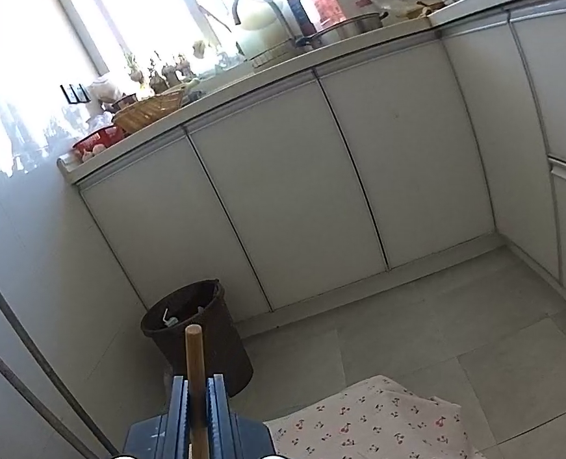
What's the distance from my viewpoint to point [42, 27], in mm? 1282 millimetres
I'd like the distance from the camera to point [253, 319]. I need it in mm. 1300 millimetres
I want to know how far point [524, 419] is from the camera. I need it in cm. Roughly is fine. 64 centimetres
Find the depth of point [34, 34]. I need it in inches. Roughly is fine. 47 inches
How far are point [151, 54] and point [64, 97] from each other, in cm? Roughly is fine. 49 centimetres
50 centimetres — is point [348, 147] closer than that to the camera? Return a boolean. false
